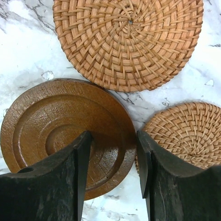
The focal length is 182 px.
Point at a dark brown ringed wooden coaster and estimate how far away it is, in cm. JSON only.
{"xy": [43, 133], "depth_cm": 14.5}
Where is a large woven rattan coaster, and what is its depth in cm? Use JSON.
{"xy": [128, 41], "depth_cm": 13.4}
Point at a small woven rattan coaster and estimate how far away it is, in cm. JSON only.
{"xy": [190, 133], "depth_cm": 15.9}
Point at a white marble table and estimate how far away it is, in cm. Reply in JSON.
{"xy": [1, 55], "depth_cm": 13.3}
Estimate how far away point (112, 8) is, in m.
0.13
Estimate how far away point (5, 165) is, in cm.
15.9
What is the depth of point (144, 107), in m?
0.15
